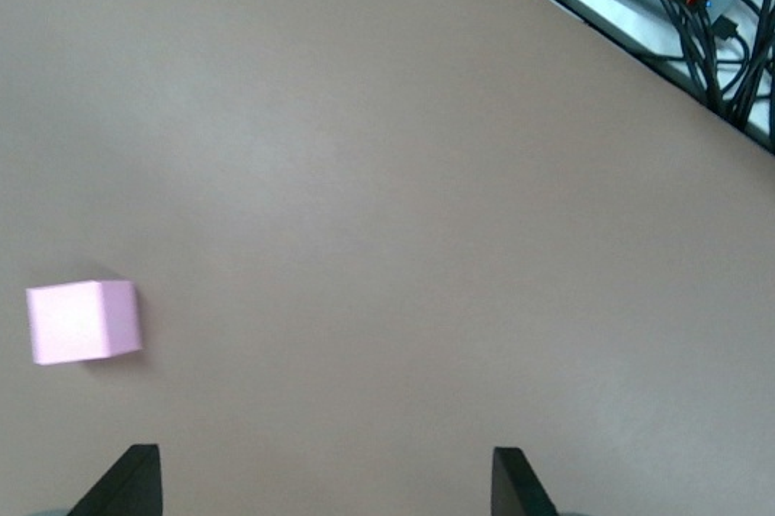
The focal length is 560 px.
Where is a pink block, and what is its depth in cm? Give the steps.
Position in the image: (81, 319)
Opposite edges: (80, 283), (88, 359)
Span in pixels = sqrt((88 - 80)^2 + (359 - 283)^2) = 76 px
Real span: about 6.2 cm
Depth = focal length * real span / span in pixels = 560 * 6.2 / 76 = 45.7 cm
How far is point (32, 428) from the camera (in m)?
0.510
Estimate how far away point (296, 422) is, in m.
0.496
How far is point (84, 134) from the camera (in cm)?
51.4
